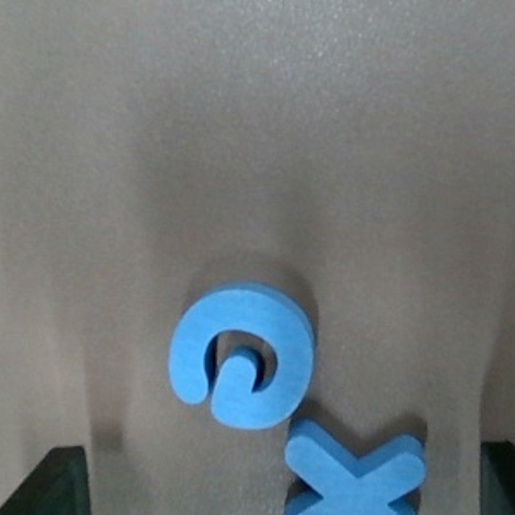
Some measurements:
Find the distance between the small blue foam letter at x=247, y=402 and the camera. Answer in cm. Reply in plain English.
The z-distance from the camera to the small blue foam letter at x=247, y=402 is 14.7 cm.
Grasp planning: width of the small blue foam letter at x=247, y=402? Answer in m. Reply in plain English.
The small blue foam letter at x=247, y=402 is roughly 0.031 m across.
